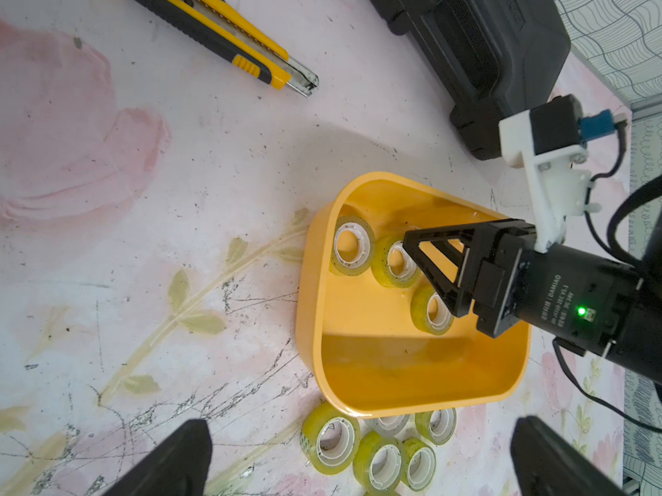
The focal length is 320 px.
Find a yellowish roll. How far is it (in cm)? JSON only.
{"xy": [353, 238], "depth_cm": 28.4}
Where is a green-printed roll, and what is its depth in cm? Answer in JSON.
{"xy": [436, 424], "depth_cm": 33.9}
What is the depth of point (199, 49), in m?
0.227
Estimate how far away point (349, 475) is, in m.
0.283
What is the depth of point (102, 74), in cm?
19.8
